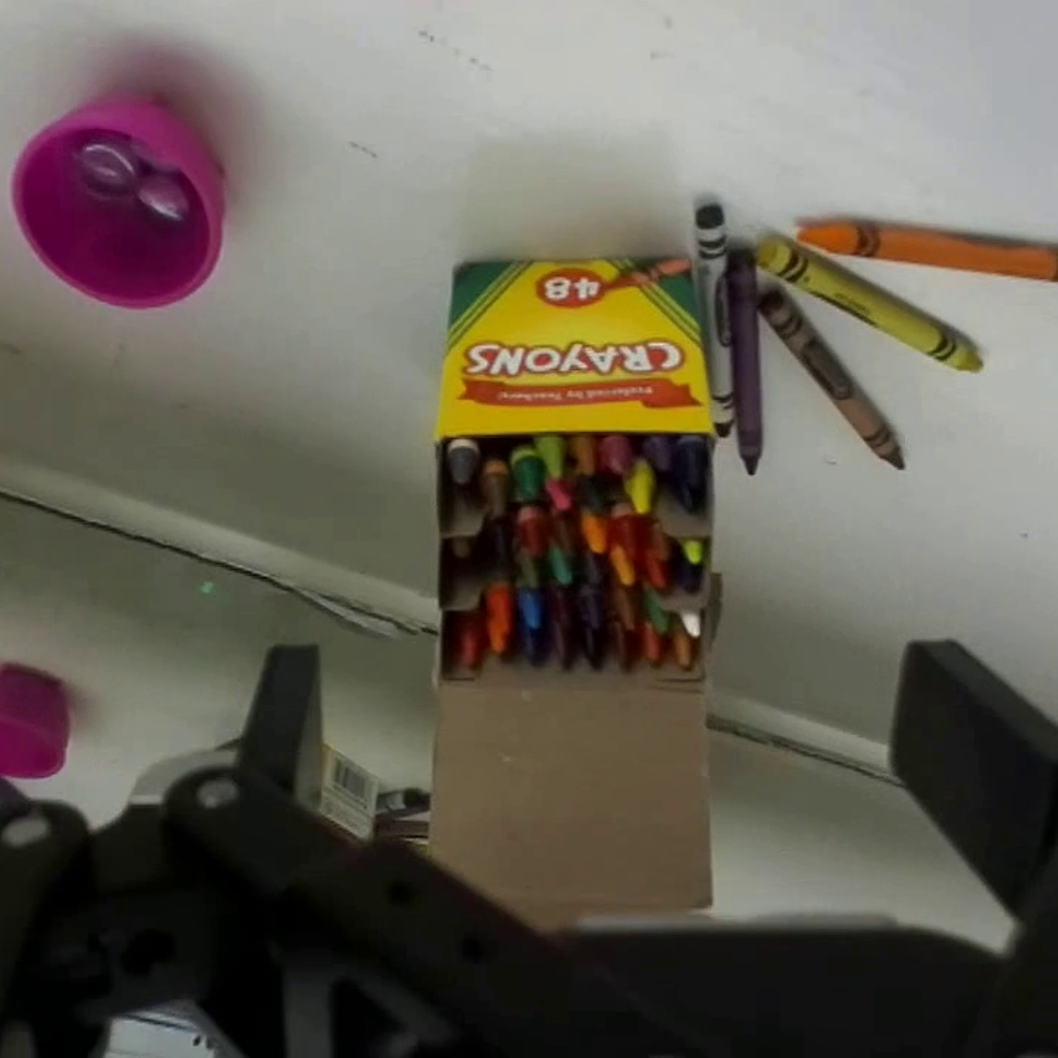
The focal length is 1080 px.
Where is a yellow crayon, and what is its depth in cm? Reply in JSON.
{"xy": [786, 259], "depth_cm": 32.2}
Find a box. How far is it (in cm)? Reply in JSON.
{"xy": [570, 820], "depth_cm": 28.5}
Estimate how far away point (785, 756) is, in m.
0.519
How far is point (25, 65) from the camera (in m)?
0.307
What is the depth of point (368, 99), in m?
0.306
